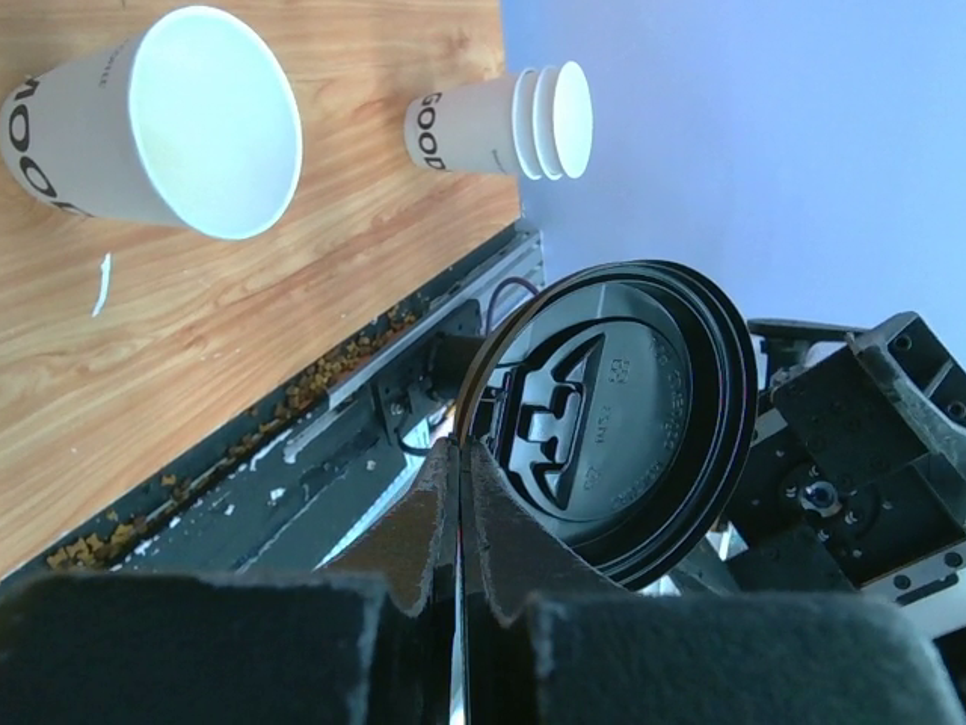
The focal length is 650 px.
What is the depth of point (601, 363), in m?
0.16
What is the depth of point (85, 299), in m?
0.33
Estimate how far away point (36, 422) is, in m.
0.31
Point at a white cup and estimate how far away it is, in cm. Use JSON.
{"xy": [193, 127], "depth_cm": 25.3}
